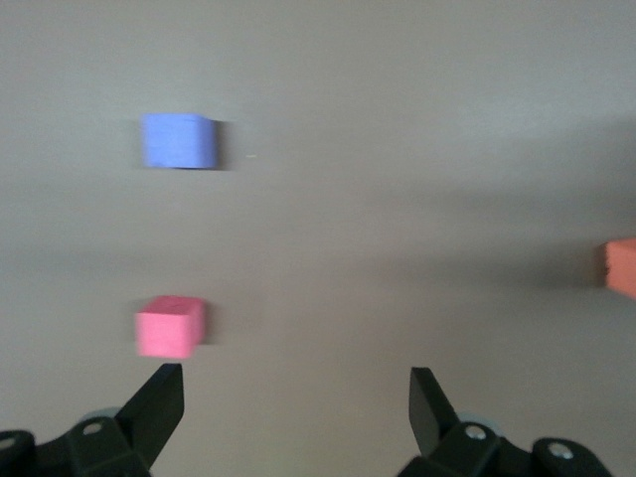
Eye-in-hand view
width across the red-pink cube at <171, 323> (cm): 9
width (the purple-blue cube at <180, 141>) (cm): 8
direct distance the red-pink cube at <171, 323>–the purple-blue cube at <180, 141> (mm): 222
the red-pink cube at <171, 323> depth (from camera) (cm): 48
